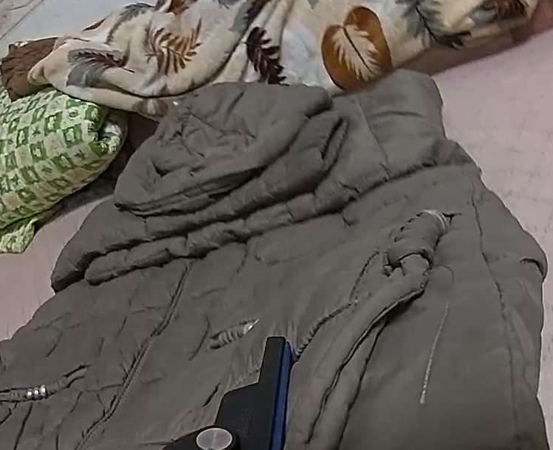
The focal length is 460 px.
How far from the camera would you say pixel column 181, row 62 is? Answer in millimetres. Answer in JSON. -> {"result_mm": 765}
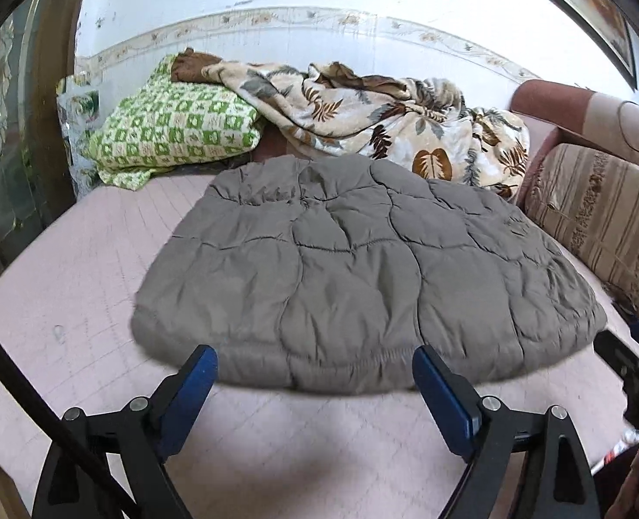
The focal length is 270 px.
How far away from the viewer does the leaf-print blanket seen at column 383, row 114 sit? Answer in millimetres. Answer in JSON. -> {"result_mm": 609}
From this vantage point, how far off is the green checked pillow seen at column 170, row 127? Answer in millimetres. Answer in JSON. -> {"result_mm": 507}
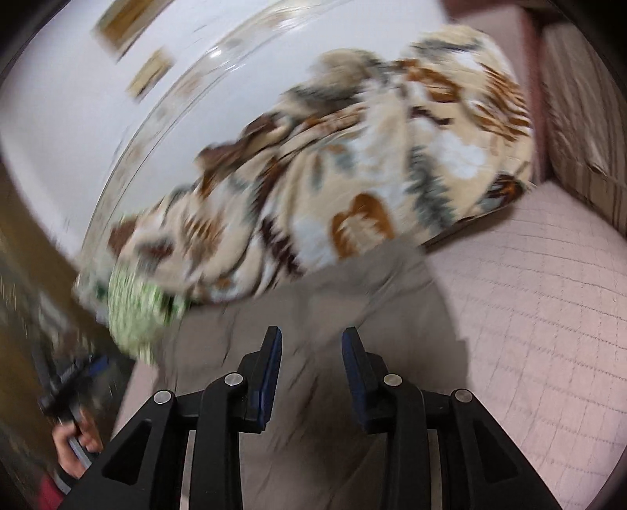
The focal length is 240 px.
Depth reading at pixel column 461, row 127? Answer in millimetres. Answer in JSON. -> {"result_mm": 284}
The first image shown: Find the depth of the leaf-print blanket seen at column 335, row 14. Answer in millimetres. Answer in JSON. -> {"result_mm": 652}
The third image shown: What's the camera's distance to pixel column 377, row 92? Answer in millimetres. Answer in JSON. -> {"result_mm": 360}
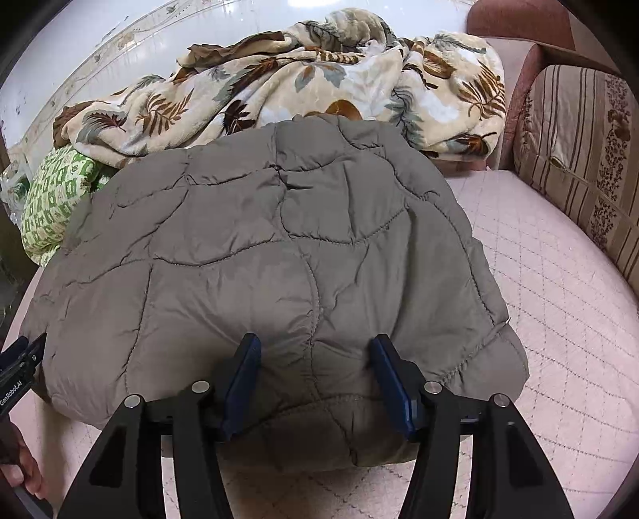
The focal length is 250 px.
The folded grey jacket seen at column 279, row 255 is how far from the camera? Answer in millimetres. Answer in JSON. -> {"result_mm": 134}
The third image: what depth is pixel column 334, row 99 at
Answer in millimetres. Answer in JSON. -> {"result_mm": 390}
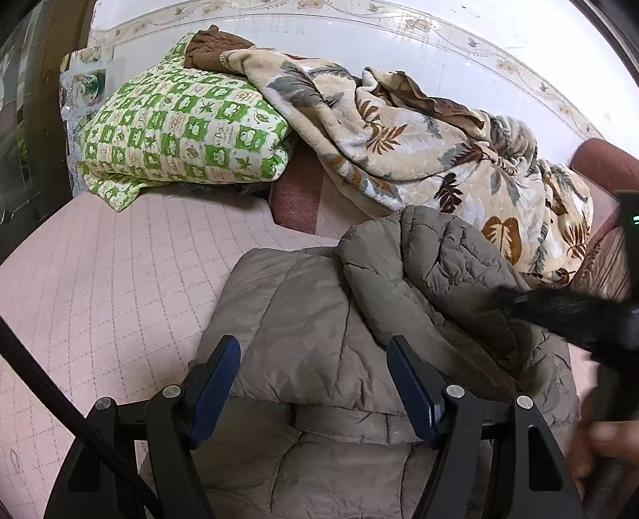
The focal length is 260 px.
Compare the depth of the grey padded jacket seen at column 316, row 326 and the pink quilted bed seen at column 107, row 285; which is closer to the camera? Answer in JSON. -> {"result": "grey padded jacket"}
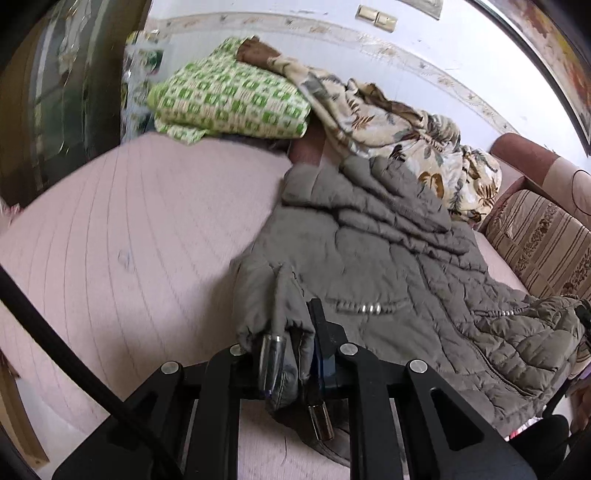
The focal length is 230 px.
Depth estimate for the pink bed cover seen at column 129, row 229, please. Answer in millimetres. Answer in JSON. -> {"result_mm": 258}
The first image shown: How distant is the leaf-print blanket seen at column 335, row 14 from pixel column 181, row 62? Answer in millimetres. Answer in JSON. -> {"result_mm": 284}
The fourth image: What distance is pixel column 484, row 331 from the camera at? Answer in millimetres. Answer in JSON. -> {"result_mm": 101}
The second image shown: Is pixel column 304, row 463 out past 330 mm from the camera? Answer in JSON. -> {"result": false}
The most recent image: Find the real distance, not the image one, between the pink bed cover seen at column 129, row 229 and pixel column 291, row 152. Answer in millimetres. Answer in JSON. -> {"result_mm": 561}
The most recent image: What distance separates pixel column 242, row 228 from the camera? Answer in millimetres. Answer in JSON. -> {"result_mm": 332}
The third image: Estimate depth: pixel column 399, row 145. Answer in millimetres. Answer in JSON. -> {"result_mm": 296}
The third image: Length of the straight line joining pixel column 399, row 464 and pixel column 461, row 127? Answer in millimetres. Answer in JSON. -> {"result_mm": 435}
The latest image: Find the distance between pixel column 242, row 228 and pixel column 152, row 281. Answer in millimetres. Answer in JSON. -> {"result_mm": 158}
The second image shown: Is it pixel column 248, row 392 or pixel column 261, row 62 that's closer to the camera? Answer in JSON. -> {"result": "pixel column 248, row 392"}
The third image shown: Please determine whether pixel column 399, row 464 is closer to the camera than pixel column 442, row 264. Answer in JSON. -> {"result": true}
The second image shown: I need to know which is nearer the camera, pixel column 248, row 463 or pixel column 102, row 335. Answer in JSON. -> {"result": "pixel column 248, row 463"}
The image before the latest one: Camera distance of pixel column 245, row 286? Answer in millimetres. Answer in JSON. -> {"result_mm": 240}
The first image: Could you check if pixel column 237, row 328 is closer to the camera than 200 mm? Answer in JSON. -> {"result": false}
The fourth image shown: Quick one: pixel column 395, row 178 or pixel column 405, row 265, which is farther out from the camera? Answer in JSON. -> {"result": "pixel column 395, row 178"}
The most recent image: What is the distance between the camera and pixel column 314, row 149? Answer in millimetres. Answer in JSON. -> {"result_mm": 655}
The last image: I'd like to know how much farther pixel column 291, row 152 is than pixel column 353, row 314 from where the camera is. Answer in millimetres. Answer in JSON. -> {"result_mm": 473}
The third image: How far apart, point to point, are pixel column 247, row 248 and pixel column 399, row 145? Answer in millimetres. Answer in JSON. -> {"result_mm": 314}
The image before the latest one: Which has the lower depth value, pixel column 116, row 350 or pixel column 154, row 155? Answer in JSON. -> {"result": "pixel column 116, row 350"}
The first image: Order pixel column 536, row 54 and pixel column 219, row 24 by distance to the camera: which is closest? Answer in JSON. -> {"result": "pixel column 536, row 54"}
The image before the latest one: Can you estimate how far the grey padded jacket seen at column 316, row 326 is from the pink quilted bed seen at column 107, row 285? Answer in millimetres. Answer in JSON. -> {"result_mm": 287}
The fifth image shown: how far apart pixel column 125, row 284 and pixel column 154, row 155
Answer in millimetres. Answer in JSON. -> {"result_mm": 234}
